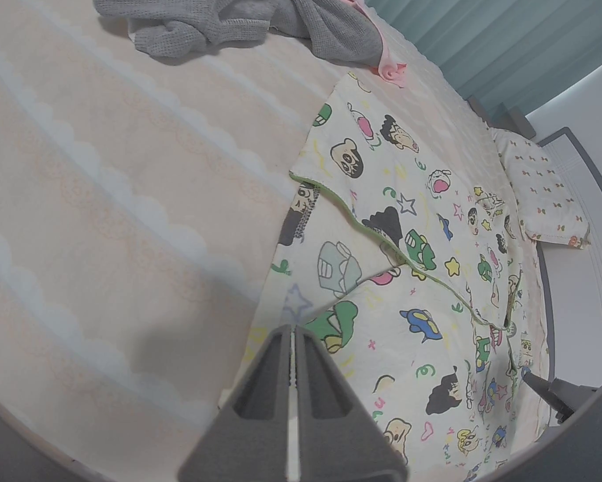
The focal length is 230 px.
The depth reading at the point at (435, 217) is 24.6 cm.
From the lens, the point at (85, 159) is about 10.0 cm away.
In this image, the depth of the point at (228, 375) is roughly 11.5 cm.
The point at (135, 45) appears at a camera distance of 13.2 cm.
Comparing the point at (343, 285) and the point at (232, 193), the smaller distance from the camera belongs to the point at (232, 193).
